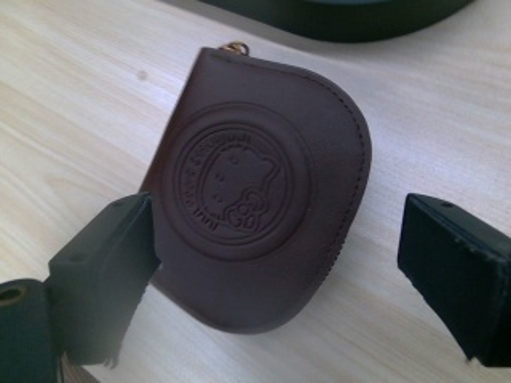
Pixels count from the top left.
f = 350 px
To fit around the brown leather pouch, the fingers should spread 0.08 m.
